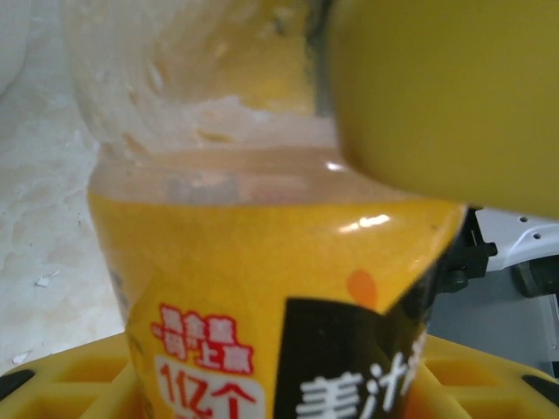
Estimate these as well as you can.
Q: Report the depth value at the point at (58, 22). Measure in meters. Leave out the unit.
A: 0.337
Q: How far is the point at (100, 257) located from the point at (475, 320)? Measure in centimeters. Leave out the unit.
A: 54.8
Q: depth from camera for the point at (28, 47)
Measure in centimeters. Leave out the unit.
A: 31.2
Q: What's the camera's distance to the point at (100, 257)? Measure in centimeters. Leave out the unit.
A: 28.0
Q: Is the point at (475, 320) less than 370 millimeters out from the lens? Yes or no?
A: no
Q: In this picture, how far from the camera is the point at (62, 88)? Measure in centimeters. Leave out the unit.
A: 31.5
